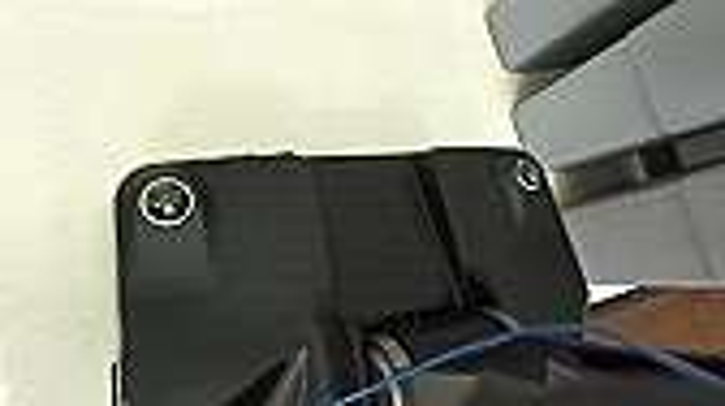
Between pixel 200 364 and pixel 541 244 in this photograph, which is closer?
pixel 200 364

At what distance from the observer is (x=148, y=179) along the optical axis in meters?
0.429

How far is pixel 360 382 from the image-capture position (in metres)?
0.399

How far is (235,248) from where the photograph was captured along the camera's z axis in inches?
17.67

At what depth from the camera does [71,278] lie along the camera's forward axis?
0.622m

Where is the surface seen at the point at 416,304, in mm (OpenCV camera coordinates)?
(72, 136, 525)

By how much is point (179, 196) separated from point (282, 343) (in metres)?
0.198

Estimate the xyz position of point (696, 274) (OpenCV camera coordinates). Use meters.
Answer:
(0.600, 0.128, 0.703)

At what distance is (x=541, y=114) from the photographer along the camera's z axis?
961mm

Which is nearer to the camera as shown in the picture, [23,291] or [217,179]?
[217,179]

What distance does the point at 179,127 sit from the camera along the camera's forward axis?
2.424ft

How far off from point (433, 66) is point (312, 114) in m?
0.368

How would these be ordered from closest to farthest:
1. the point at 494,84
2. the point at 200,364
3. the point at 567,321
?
the point at 200,364 → the point at 567,321 → the point at 494,84

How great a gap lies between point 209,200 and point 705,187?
81.6cm

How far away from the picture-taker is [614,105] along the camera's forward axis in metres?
0.803

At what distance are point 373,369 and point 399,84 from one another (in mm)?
734

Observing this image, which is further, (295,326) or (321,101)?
(321,101)

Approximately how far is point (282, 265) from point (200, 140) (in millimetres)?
409

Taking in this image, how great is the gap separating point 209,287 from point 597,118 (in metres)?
0.838

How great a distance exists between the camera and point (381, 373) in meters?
0.386

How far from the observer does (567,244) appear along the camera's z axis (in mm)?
648

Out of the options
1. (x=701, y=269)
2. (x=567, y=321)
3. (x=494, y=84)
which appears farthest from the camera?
(x=494, y=84)

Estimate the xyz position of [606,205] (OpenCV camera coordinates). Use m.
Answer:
(0.534, 0.005, 0.859)
